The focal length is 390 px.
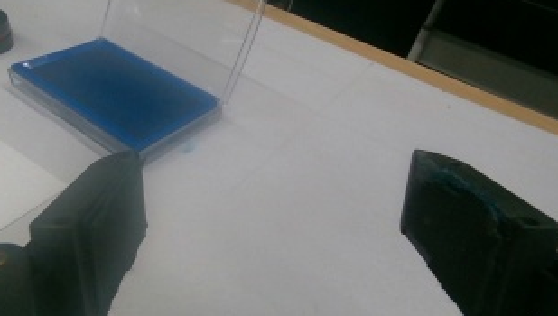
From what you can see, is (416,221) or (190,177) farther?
(190,177)

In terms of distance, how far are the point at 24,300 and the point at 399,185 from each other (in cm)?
26.8

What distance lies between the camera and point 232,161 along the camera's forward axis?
0.876 feet

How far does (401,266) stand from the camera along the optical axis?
23.1 centimetres

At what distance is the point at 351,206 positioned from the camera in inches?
10.21

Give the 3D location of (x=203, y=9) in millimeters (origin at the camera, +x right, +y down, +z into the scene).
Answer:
(-58, -112, 293)

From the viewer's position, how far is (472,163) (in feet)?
1.09

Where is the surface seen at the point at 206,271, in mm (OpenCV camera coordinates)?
(-37, 58, 196)

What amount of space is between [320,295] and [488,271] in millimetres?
138

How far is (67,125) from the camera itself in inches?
10.09

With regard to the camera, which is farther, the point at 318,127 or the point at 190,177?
the point at 318,127

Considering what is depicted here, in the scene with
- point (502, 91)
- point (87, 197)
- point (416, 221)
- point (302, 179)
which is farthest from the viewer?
point (502, 91)

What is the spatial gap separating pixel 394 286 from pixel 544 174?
209 millimetres

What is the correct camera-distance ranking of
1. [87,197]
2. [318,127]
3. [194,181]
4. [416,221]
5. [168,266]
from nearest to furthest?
[87,197] < [416,221] < [168,266] < [194,181] < [318,127]

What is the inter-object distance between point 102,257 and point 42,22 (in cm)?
38.4

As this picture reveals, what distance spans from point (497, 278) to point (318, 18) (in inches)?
76.07

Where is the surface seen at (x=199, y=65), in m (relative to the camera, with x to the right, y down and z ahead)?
(-0.063, -0.073, 0.307)

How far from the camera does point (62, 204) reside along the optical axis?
0.07 metres

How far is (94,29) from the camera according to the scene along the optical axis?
0.37 metres

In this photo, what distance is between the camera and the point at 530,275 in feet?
0.24

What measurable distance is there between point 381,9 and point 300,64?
4.750 ft

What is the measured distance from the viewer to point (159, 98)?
0.28m

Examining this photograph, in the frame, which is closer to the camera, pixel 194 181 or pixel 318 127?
pixel 194 181
